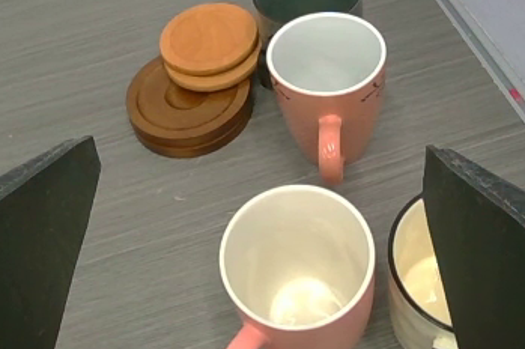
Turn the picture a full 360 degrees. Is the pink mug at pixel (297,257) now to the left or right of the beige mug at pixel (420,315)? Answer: left
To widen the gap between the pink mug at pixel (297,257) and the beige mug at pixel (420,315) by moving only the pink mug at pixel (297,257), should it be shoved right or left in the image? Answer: left
